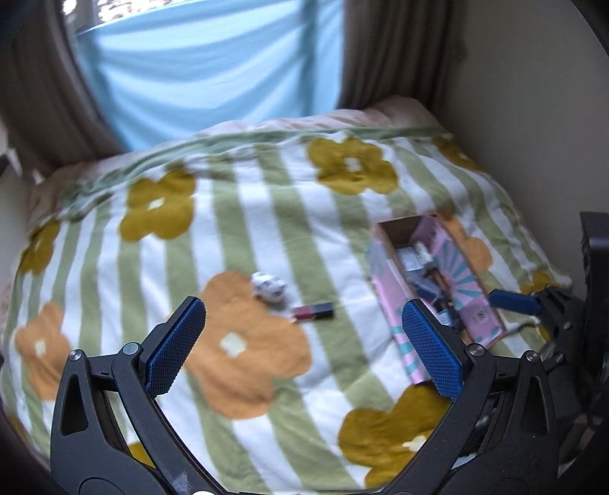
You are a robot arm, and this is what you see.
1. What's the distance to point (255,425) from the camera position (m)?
0.297 m.
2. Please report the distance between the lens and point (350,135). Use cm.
70.6 cm.
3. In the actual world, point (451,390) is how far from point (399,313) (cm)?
36.6 cm.
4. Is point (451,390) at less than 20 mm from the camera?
No.
